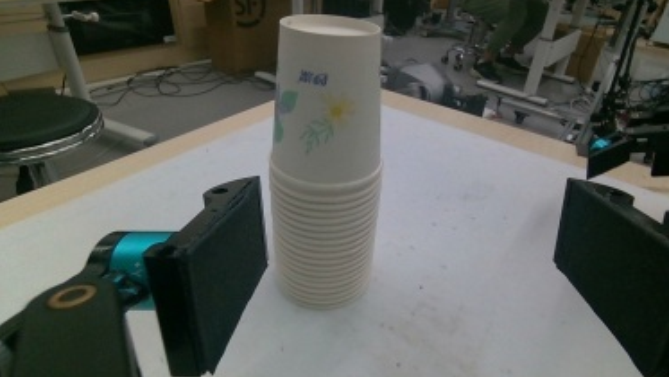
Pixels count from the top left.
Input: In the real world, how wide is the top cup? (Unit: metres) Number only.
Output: 0.055
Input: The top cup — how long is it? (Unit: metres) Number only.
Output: 0.089
